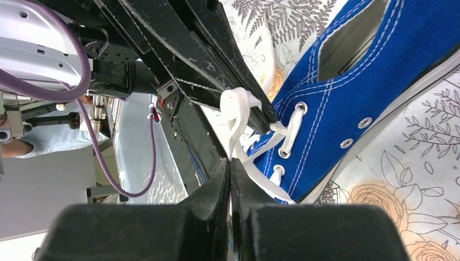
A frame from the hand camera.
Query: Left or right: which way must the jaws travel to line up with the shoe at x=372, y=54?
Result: right
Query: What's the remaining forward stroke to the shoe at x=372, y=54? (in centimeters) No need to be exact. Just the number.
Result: 2
